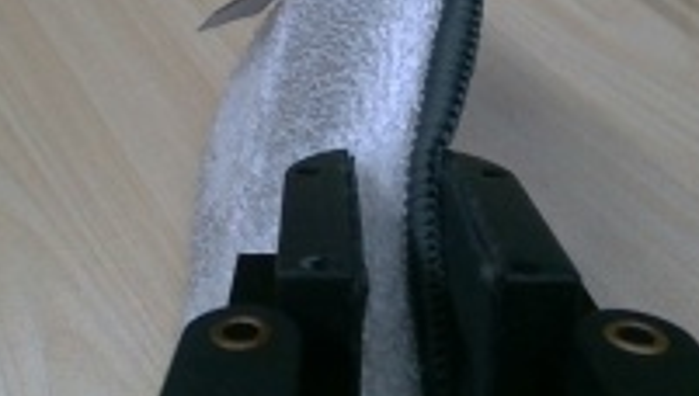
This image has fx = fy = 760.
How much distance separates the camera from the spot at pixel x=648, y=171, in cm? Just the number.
17.9
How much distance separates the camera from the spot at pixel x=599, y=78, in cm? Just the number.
19.4
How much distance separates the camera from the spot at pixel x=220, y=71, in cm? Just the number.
21.2
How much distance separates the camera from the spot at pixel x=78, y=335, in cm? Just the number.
17.9
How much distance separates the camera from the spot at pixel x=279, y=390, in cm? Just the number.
6.1
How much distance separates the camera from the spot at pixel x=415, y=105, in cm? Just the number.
10.4
